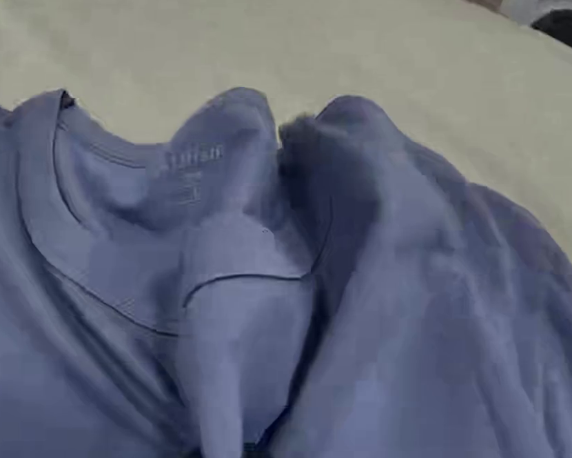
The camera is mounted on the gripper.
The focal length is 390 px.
Compared with the spot at pixel (522, 434), the spot at pixel (544, 261) is farther from the lens by 5.0 centimeters.
From the spot at pixel (15, 186) to the spot at pixel (522, 434) it is 24.7 centimeters.
The depth of the spot at pixel (279, 38) is 27.1 centimeters.
